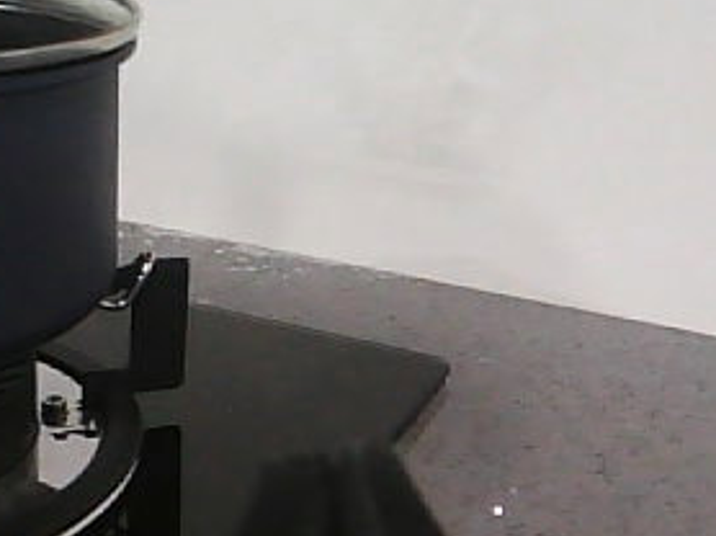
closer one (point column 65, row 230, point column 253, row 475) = point column 65, row 230
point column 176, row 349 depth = 0.450 m
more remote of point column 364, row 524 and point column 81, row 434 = point column 81, row 434
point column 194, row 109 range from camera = 0.622 m
